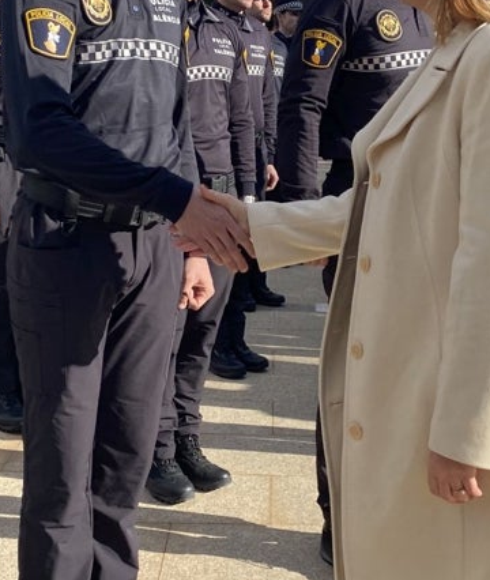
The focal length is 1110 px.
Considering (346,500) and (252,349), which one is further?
(252,349)

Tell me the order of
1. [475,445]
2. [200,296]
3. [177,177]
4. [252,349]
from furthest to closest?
1. [252,349]
2. [200,296]
3. [177,177]
4. [475,445]

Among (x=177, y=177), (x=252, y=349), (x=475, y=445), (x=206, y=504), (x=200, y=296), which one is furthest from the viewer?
(x=252, y=349)

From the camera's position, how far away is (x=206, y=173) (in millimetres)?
5359

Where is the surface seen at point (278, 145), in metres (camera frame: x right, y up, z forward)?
(0.12, 0.53, 4.07)

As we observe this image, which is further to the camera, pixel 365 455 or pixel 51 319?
pixel 51 319

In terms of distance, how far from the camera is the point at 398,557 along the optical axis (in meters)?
2.18

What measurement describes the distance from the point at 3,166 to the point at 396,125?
12.6ft

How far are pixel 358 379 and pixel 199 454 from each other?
2651 mm

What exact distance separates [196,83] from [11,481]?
6.78ft

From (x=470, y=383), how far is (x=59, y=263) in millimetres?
1217

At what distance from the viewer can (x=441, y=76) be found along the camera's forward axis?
2.05 metres

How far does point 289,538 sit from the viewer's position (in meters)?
4.18

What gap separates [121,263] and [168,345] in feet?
1.13

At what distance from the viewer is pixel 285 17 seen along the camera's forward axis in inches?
471

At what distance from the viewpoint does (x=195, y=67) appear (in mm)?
5319

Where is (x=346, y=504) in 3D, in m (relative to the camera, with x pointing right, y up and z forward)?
(0.20, -0.43, 2.27)

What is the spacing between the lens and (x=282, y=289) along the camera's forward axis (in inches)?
353

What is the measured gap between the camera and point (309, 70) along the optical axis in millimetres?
3916

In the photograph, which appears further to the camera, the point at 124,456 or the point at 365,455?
the point at 124,456

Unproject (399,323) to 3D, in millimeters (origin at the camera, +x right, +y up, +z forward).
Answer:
(290, -63, 2118)

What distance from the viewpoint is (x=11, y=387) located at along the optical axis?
5599 mm

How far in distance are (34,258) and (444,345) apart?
1210mm
